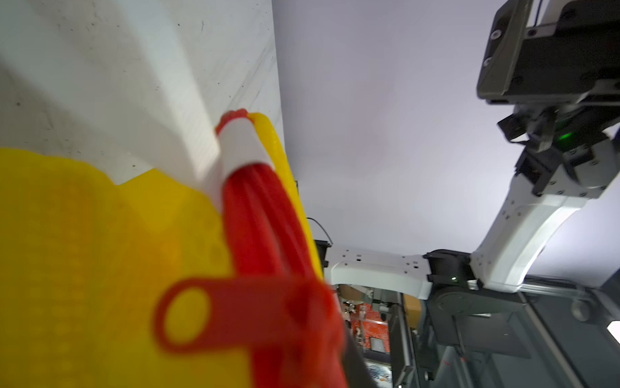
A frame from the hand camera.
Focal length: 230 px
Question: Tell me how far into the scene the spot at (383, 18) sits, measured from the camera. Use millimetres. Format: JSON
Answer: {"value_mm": 518}

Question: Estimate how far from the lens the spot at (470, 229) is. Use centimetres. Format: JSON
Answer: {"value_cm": 69.5}

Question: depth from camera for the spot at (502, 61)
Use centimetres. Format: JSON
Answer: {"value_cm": 18.4}

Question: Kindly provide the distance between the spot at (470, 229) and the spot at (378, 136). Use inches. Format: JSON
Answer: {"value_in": 15.2}

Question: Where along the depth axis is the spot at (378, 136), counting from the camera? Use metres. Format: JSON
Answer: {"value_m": 0.636}

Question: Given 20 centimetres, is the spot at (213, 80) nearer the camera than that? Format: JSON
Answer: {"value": false}

